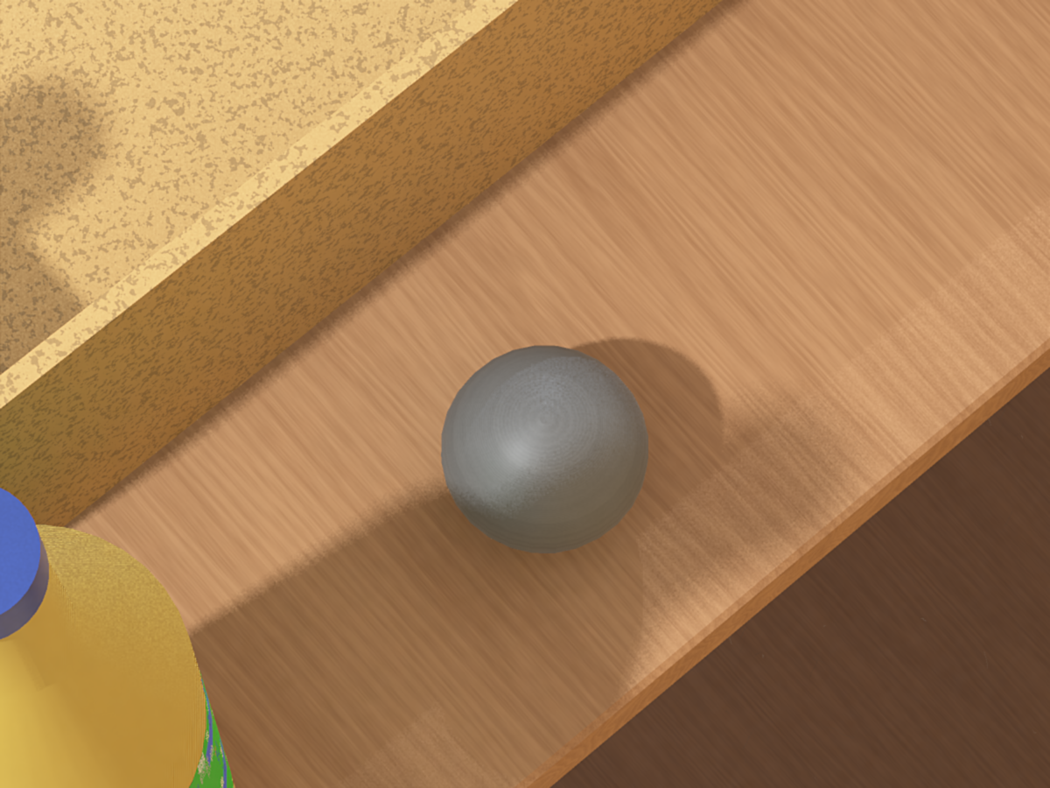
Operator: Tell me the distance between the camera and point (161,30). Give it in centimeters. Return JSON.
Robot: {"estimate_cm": 120.0}
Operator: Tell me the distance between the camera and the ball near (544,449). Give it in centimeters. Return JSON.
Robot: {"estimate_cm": 110.7}
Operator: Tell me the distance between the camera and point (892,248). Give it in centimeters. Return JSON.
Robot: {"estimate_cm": 118.4}
